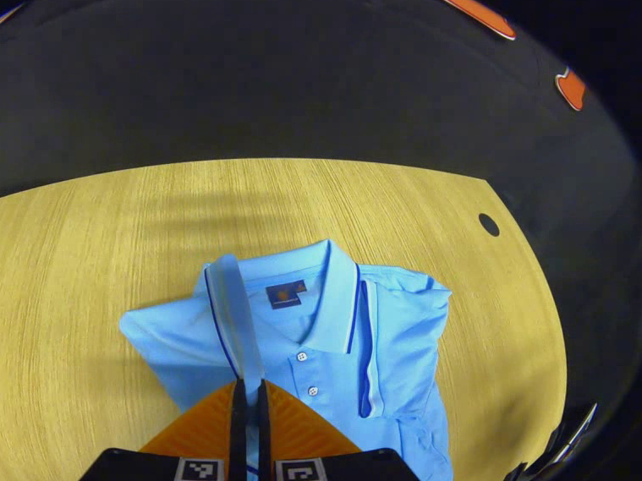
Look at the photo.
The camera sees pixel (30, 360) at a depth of 4.9 inches.
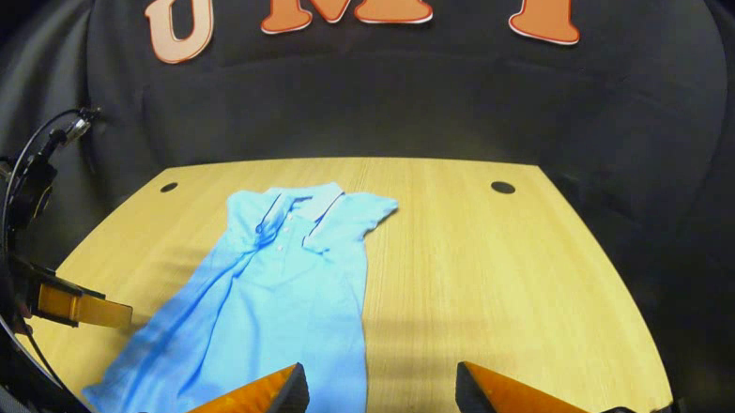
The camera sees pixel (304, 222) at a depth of 19.2 inches.
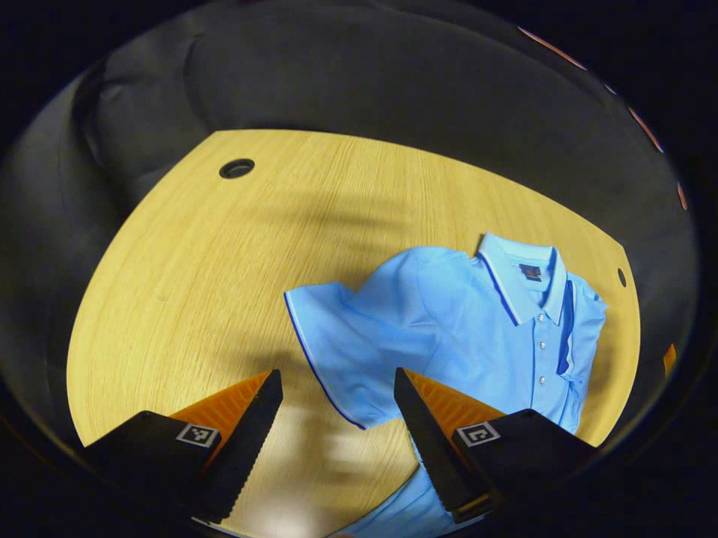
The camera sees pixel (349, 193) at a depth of 11.6 inches.
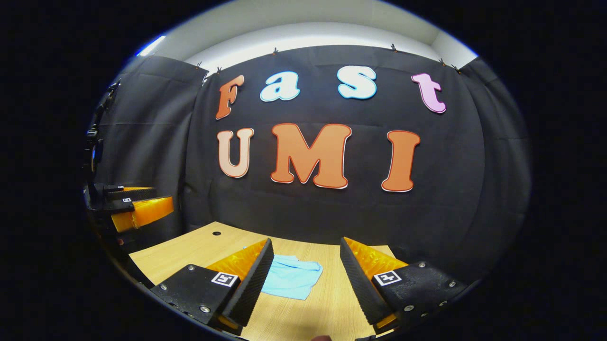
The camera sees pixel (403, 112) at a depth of 20.8 inches.
